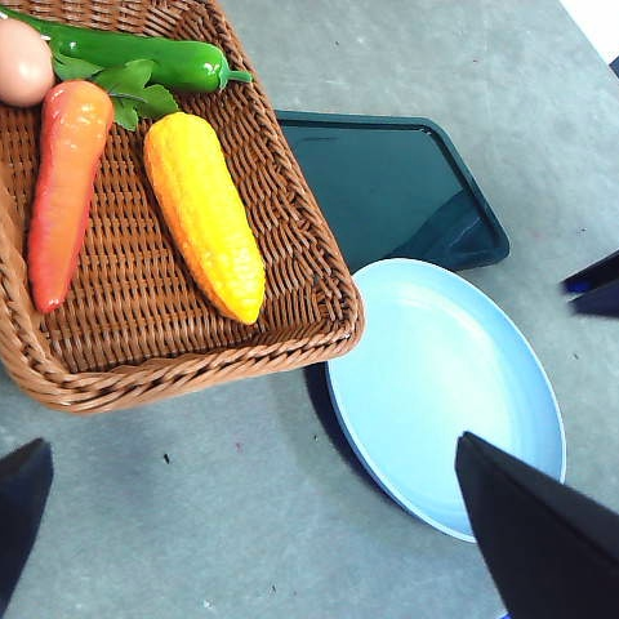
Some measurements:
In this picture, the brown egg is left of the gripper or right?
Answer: From what I can see, left.
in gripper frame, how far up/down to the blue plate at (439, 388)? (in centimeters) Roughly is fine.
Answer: In gripper coordinates, the vertical correction needed to align with the blue plate at (439, 388) is 13 centimetres down.
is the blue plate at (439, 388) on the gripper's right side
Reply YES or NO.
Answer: YES
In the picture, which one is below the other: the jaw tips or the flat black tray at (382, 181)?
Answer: The jaw tips appear below the flat black tray at (382, 181) in the picture.
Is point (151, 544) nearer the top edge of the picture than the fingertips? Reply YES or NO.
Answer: NO.
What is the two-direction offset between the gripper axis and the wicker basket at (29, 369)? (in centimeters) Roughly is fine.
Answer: To center the wicker basket at (29, 369) on the tool axis, the gripper moves 9 centimetres left and 3 centimetres down.
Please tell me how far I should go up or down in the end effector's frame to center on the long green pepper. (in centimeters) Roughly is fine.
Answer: The long green pepper is 9 centimetres up.
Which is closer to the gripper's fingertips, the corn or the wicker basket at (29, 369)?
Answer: The answer is the wicker basket.
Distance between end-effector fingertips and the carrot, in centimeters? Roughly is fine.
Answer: 23 centimetres from the fingertips.
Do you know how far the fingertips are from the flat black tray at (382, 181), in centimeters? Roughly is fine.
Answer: The fingertips are 43 centimetres from the flat black tray.
